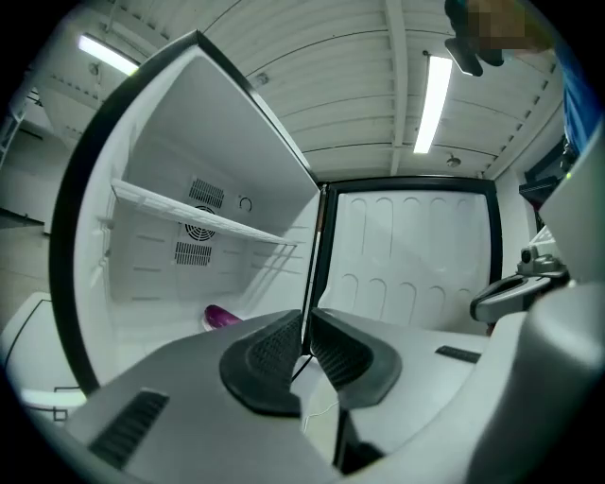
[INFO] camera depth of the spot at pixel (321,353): 8.6 centimeters
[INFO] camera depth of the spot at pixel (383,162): 210.5 centimeters
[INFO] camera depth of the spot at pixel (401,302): 22.3 centimeters
